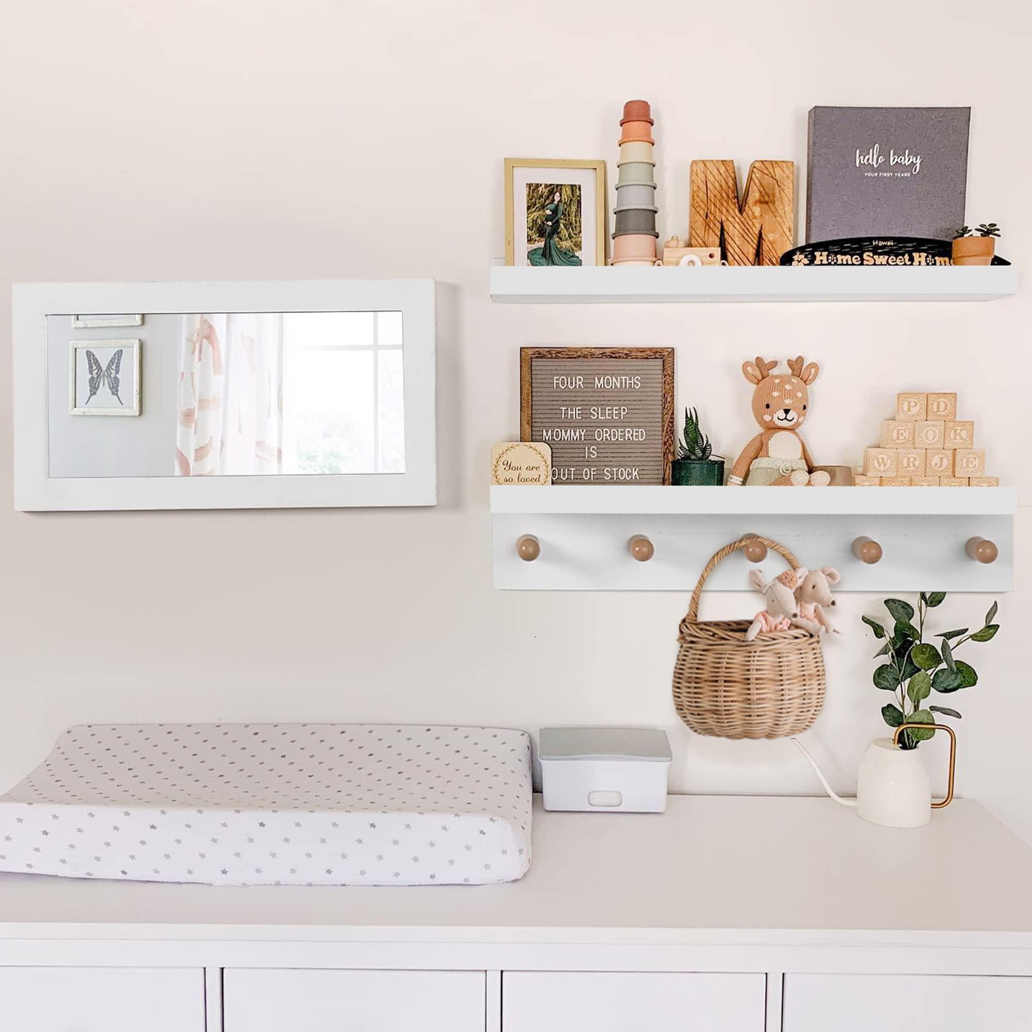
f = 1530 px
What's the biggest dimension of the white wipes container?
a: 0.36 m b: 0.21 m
b
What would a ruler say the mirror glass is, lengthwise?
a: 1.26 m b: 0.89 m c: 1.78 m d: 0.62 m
d
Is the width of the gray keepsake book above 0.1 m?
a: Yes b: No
a
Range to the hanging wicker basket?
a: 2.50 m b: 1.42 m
a
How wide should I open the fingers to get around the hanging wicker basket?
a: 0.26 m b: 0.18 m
a
